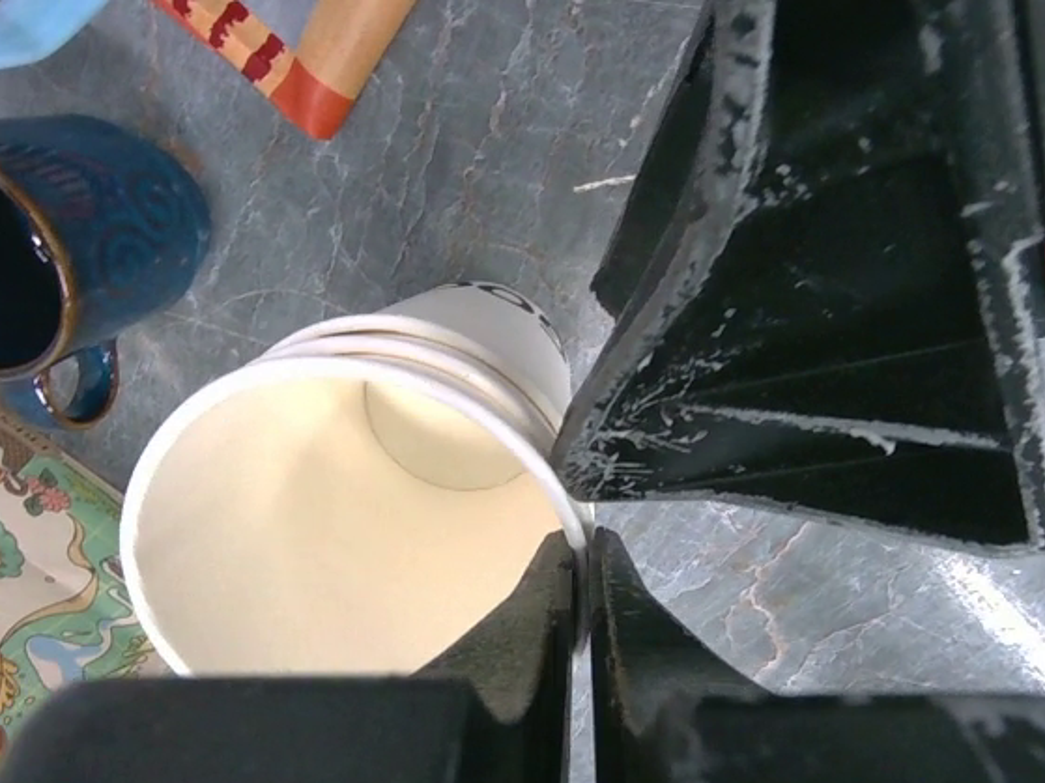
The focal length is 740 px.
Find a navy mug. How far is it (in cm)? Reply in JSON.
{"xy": [98, 223], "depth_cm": 19.5}
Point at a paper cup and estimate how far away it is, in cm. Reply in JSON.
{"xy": [346, 499], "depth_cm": 18.5}
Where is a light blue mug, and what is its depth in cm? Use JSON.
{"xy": [23, 38], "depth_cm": 17.1}
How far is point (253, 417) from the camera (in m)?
0.149
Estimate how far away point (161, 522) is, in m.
0.138
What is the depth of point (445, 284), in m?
0.250
